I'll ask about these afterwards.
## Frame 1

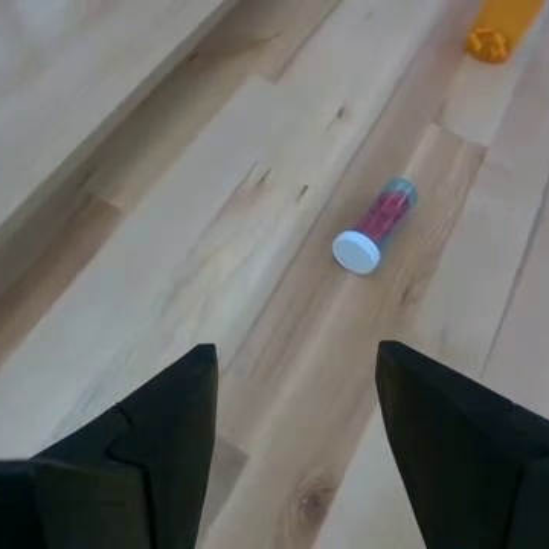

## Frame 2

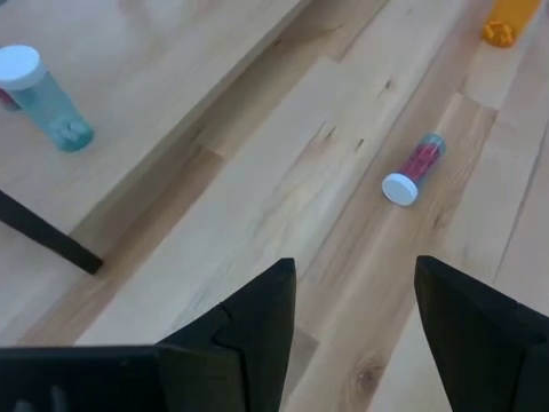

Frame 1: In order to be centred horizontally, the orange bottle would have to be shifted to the left.
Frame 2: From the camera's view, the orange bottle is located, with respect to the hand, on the right.
